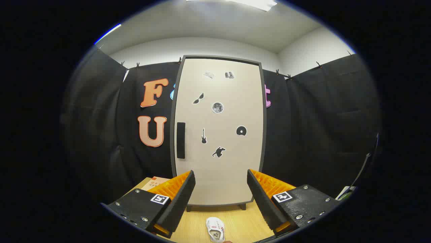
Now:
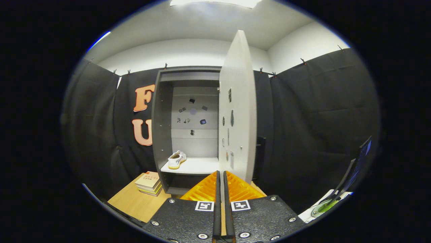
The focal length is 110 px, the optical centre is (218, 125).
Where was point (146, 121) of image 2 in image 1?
[155, 119]
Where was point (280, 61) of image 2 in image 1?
[292, 64]
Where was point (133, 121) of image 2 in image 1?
[138, 118]
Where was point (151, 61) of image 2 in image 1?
[163, 56]
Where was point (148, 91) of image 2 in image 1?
[159, 86]
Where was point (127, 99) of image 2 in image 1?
[133, 93]
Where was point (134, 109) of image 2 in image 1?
[141, 104]
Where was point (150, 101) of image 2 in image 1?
[161, 96]
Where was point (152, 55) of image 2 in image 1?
[163, 50]
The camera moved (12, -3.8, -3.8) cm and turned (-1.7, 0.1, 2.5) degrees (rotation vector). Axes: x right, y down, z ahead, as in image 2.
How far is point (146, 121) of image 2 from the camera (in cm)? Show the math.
Same point in image 1: (155, 119)
Lens distortion: too large to triangulate
Depth by eye ~ 92.6 cm
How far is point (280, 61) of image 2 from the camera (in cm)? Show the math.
Same point in image 1: (292, 64)
Lens distortion: too large to triangulate
Depth by eye ~ 104.9 cm
